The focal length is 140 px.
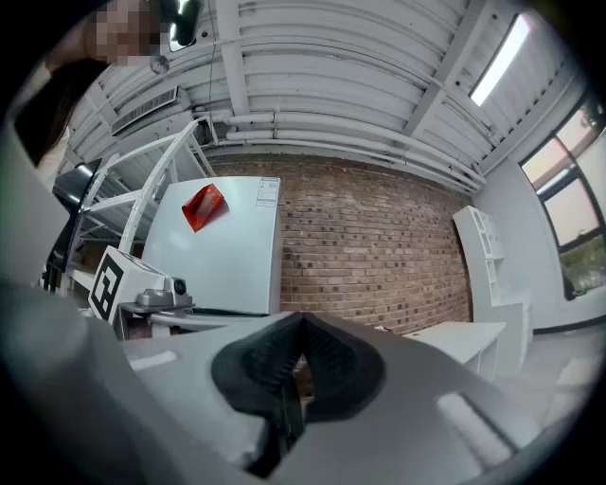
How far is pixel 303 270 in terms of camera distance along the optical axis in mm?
1025

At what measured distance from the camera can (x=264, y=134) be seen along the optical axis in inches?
46.42

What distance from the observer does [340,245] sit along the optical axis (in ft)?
3.666

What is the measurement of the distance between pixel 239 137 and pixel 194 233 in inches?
50.96

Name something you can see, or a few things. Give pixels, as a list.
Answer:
- desk [464, 334]

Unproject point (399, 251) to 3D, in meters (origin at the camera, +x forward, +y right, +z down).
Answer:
(1.149, 0.848, 0.084)

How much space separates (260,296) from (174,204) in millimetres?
499

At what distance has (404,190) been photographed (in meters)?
1.433

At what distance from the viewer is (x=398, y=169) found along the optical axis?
157.2 centimetres

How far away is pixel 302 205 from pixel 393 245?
2.915ft

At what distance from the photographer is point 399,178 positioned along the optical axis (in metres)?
1.506

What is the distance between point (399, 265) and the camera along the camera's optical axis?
3.619ft

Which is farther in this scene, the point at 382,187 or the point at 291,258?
the point at 382,187

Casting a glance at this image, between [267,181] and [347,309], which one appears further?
[347,309]

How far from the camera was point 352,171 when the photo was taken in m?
1.437

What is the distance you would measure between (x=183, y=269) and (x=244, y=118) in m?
1.387

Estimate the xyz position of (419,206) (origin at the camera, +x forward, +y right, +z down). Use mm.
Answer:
(1373, 1337, -408)

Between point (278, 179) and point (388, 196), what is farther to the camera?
point (388, 196)
